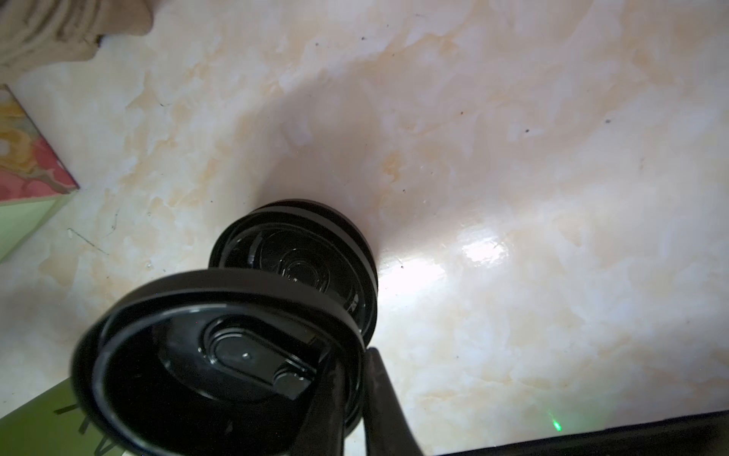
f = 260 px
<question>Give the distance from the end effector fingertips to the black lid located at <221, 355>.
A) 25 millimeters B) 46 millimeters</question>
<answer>B</answer>
